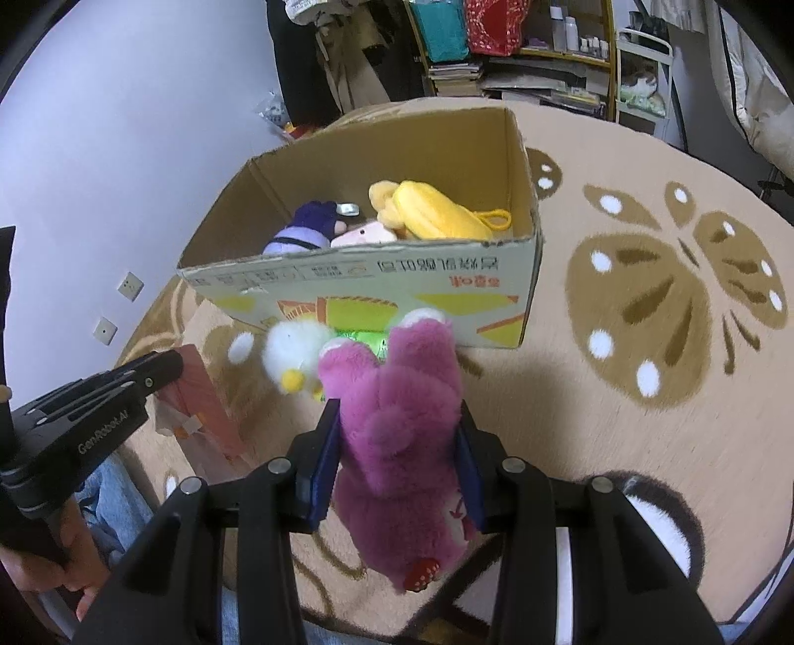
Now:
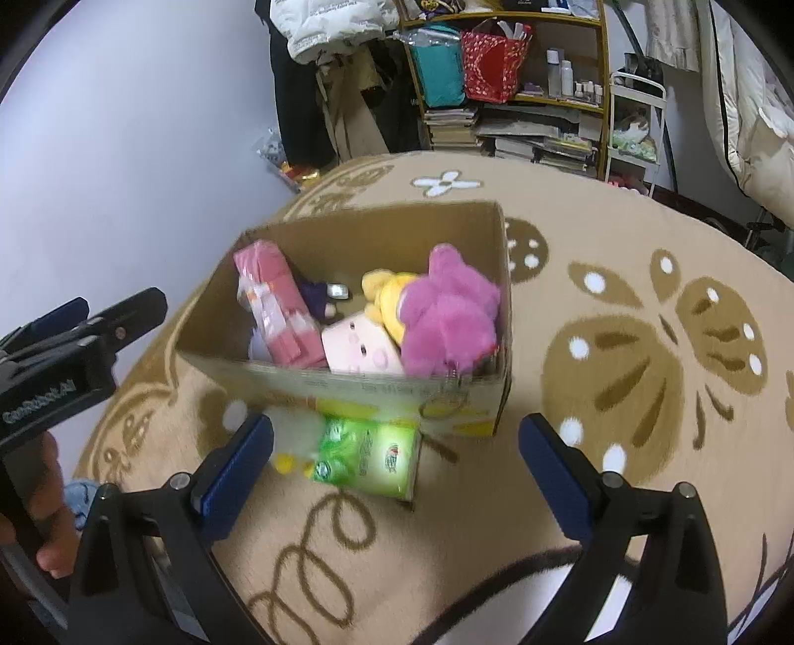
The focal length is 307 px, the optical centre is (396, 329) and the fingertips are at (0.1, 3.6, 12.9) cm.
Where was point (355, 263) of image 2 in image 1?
[362, 180]
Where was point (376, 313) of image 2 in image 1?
[392, 212]
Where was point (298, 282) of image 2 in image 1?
[306, 201]
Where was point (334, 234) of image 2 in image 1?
[342, 150]
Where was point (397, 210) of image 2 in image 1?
[407, 119]
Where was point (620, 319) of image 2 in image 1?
[640, 237]
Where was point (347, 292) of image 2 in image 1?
[357, 209]
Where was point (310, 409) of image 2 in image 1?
[320, 322]
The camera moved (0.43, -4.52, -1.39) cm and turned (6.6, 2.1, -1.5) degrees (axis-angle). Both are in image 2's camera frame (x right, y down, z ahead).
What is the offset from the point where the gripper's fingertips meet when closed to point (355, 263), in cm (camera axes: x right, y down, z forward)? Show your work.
Same point in image 1: (362, 180)
Lens distortion: too large to triangulate
Depth by eye ~ 28.9 cm
Right of the camera ~ -4.0 cm
Down from the camera ~ -6.4 cm
Offset = (right, down, depth) - fingertips = (-4.0, -6.4, 28.9) - (0.1, 3.6, 12.9) = (-4.1, -10.0, 16.0) cm
Between the fingers? no
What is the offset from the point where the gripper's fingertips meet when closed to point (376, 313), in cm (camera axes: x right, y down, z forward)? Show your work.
Same point in image 1: (392, 212)
Lens distortion: too large to triangulate
Depth by eye ~ 23.5 cm
Right of the camera = (x - centre x) * depth / focal length = (376 - 396) * 23.5 / 307 = -1.5 cm
Down from the camera = (y - centre y) * depth / focal length = (313 - 329) * 23.5 / 307 = -1.2 cm
Offset = (right, down, depth) - fingertips = (-1.5, -1.2, 23.5) - (0.1, 3.6, 12.9) = (-1.6, -4.8, 10.6) cm
Between the fingers? no
